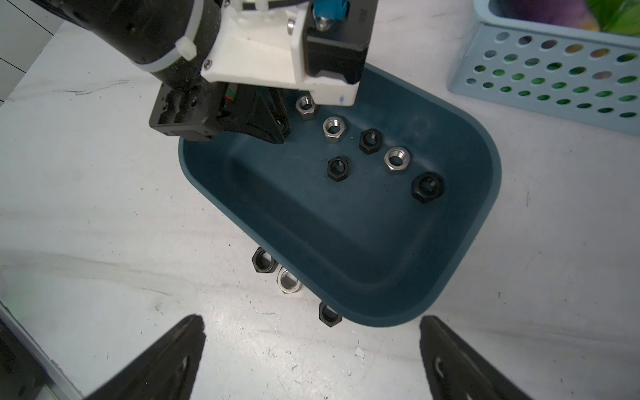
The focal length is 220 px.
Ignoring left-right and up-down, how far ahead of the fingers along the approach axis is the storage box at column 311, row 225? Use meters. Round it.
0.13
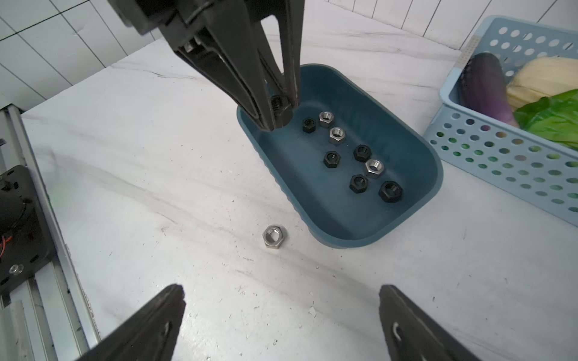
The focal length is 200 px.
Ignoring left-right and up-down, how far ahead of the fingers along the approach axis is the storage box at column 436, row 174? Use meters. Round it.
0.13
